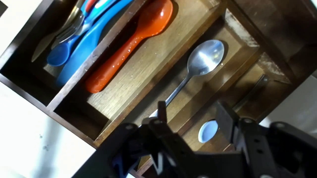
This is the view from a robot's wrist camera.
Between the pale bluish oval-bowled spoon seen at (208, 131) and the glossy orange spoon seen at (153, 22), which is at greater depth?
the pale bluish oval-bowled spoon

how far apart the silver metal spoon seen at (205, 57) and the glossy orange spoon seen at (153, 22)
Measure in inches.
3.3 inches

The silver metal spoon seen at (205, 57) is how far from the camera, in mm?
253 millimeters

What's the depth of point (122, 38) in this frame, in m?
0.238 meters

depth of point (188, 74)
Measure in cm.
26.4 centimeters

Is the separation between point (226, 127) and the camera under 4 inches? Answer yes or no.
no

